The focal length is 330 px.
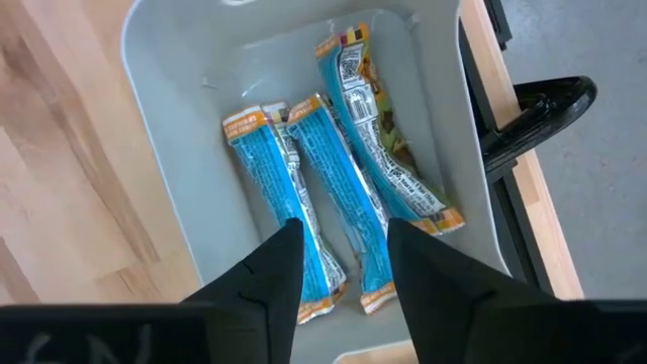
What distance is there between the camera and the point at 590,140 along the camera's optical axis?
3.305 ft

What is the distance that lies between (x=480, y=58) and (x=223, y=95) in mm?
155

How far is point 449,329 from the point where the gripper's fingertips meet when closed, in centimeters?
4.5

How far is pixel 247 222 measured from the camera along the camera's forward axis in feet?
0.685

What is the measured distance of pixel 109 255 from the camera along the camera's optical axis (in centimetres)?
23.1

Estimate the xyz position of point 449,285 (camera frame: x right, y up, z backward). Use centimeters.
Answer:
(2.7, -2.2, -6.8)

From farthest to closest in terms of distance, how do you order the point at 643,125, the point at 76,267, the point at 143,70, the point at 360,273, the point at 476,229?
the point at 643,125 > the point at 76,267 > the point at 360,273 > the point at 476,229 > the point at 143,70

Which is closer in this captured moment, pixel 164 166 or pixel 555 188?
pixel 164 166

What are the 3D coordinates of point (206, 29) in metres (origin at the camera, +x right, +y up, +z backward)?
(-0.056, 0.073, -0.159)

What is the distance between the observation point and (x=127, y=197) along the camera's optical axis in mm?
224

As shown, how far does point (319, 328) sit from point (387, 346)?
39mm

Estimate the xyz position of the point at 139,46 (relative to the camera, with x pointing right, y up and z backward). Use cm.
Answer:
(-7.3, 5.4, -13.1)

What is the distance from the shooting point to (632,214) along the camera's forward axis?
1039mm

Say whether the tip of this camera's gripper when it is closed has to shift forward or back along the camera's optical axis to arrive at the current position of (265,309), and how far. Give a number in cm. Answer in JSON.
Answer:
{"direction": "back", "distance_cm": 5.2}

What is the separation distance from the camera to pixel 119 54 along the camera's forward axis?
0.208 m

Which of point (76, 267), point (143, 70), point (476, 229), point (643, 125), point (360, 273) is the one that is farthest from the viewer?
point (643, 125)

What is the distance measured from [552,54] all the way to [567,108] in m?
1.043

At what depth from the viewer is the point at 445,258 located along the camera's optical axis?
76 mm

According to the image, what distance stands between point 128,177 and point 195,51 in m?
0.106

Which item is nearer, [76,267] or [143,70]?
[143,70]

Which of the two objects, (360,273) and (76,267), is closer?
(360,273)

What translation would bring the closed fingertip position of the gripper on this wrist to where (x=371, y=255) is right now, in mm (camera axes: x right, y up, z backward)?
(19, -26, -88)

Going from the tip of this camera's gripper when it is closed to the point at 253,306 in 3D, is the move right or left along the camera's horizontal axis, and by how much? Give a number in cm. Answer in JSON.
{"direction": "left", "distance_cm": 2.2}

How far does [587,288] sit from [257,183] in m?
1.338

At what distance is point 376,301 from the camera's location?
7.88 inches

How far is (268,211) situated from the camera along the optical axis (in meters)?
0.212

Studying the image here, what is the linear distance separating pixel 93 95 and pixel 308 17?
0.486 feet
